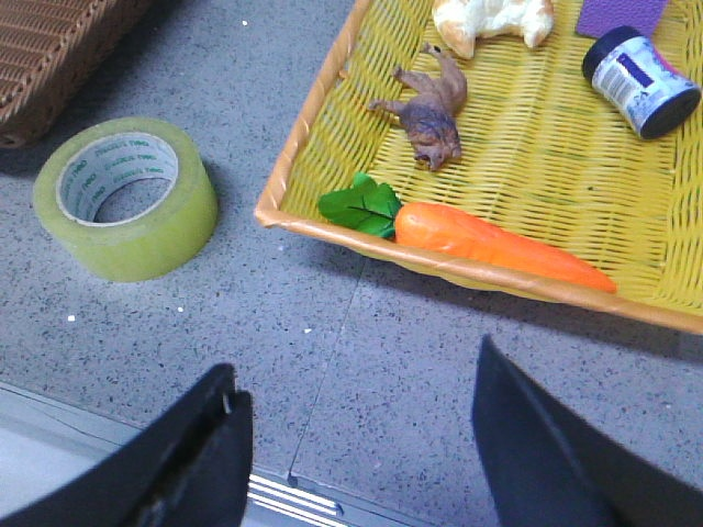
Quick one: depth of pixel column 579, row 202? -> Somewhere near 385 mm.
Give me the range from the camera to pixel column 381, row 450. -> The depth is 311 mm.
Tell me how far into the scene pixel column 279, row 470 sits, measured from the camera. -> Around 308 mm.
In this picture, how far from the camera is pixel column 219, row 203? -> Maybe 411 mm.
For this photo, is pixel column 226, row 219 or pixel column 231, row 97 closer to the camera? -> Pixel column 226, row 219, I think.
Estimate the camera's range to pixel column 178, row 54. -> Around 502 mm.
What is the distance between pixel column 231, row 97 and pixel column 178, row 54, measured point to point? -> roughly 80 mm
